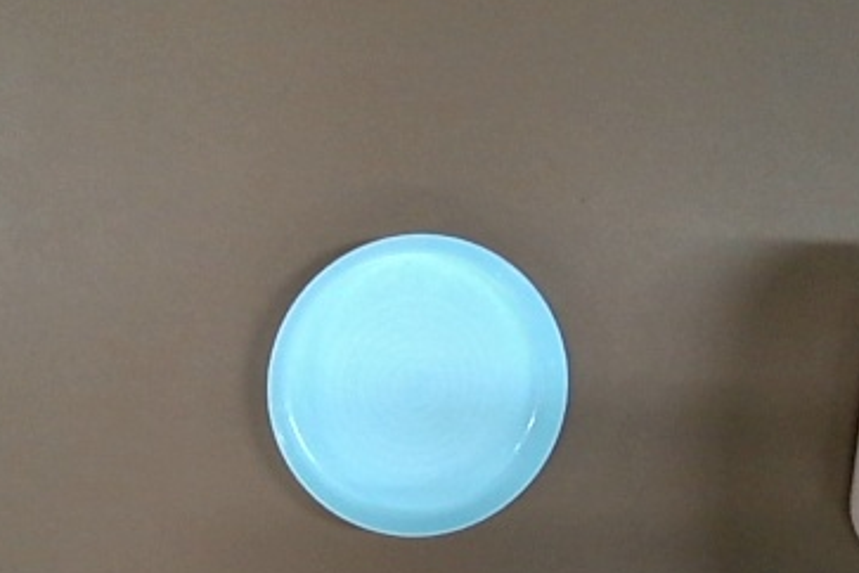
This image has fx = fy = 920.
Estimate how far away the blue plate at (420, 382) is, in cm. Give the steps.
Real span ~ 18.6 cm
Edge pixels: (417, 235), (417, 536)
Span in pixels = 536 - 235 = 301 px
Distance from the camera = focal length * real span / span in pixels = 920 * 18.6 / 301 = 56.9 cm
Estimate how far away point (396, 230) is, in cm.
56.8
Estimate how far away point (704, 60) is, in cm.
56.7
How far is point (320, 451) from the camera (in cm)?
57.8
